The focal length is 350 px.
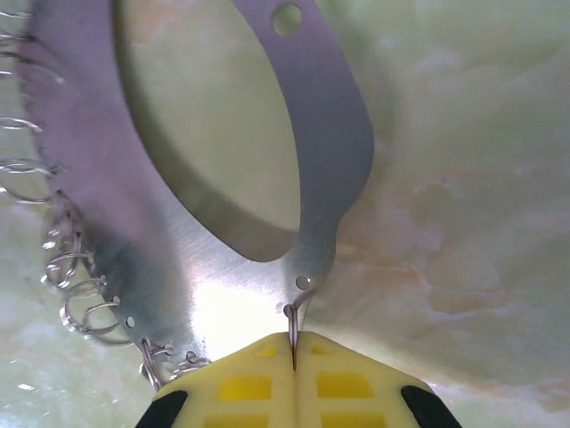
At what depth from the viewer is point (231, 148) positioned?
0.118 meters

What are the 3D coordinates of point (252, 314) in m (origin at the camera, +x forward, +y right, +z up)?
(0.121, -0.012, -0.035)

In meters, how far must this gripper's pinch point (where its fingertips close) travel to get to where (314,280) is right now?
0.026

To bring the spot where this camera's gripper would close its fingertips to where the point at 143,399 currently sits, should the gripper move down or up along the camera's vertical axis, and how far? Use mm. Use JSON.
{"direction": "down", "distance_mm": 40}

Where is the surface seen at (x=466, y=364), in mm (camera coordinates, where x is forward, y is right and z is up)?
(102, 53, -44)

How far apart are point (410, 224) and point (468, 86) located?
41 mm

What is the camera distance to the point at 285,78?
0.109 metres

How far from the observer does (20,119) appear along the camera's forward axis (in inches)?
5.67

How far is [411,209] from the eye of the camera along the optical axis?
10.2cm

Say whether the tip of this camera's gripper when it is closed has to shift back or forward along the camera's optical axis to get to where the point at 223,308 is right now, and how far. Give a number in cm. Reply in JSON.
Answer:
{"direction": "forward", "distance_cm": 3.1}

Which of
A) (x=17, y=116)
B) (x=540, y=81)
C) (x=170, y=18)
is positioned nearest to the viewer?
(x=540, y=81)

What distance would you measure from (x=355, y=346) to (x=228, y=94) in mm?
93

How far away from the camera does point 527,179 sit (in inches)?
3.63

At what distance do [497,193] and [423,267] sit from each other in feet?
0.095

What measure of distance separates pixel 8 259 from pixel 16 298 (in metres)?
0.018

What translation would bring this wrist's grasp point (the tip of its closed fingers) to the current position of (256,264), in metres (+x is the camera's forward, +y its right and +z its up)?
(0.025, -0.012, 0.020)

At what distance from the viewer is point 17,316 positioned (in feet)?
0.525

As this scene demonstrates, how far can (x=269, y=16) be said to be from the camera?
0.109m

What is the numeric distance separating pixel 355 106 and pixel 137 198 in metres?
0.086

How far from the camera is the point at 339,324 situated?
0.113m

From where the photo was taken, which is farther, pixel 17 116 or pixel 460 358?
pixel 17 116

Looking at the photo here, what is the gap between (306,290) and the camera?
11.4 cm

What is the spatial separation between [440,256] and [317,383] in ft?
0.179

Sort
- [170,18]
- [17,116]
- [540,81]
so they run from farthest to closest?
1. [17,116]
2. [170,18]
3. [540,81]

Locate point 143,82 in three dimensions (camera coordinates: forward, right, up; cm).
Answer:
(12.6, -5.2, 4.8)

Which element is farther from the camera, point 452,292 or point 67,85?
point 67,85

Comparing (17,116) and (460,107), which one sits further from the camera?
(17,116)
